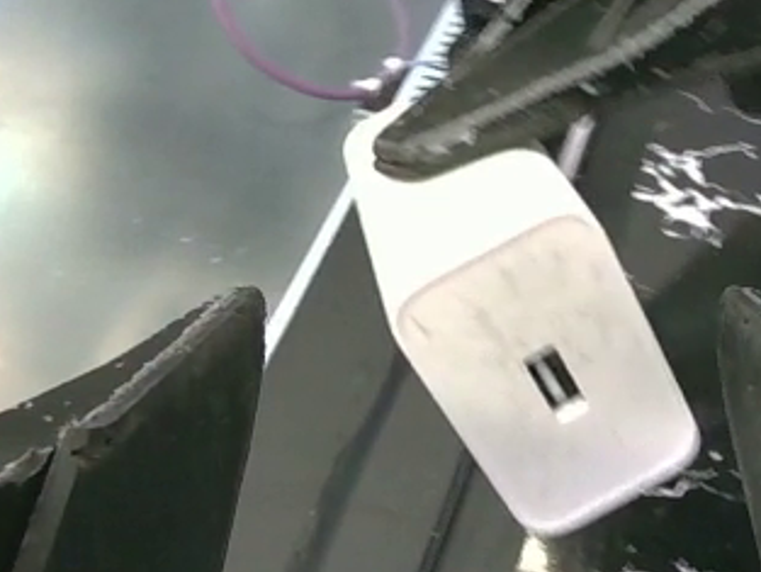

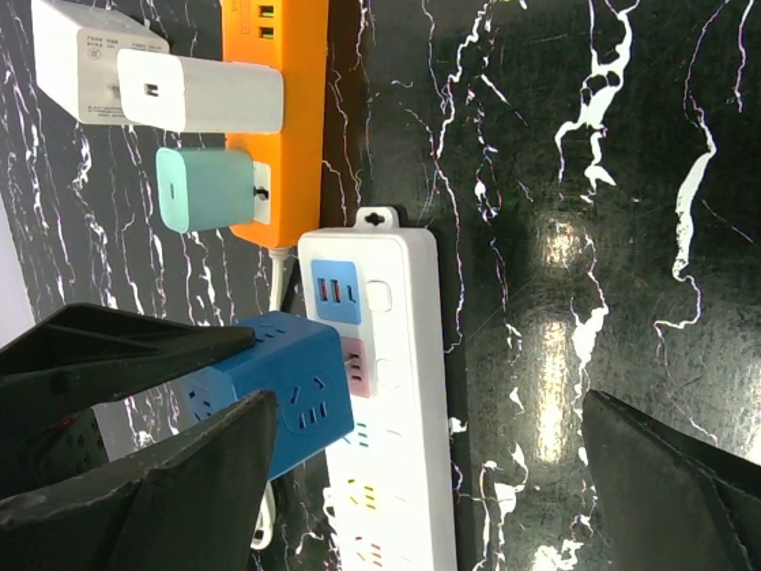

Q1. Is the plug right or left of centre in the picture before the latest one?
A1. Right

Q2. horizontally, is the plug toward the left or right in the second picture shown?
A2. Left

